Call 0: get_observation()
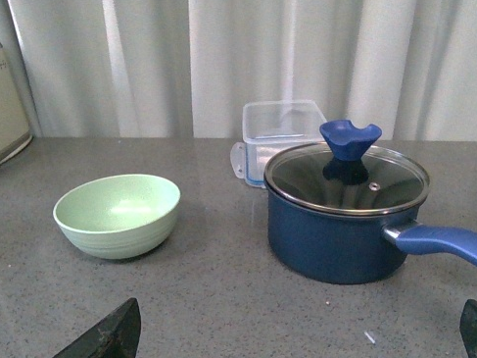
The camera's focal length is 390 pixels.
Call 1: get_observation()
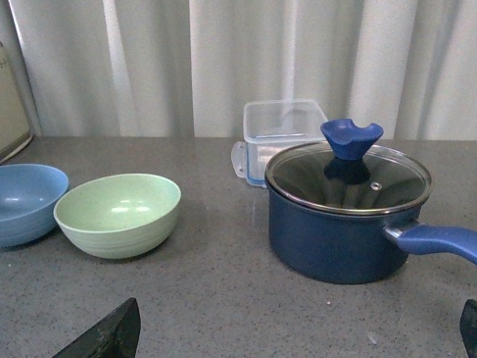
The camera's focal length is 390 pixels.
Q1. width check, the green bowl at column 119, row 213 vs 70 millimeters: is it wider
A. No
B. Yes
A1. B

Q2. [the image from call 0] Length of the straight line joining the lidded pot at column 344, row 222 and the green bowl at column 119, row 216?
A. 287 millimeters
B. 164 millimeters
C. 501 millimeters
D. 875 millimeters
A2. A

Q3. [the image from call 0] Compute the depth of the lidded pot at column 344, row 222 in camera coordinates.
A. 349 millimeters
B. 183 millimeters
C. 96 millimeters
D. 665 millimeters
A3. A

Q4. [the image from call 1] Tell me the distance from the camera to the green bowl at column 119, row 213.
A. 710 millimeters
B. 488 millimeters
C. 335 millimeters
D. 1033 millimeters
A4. B

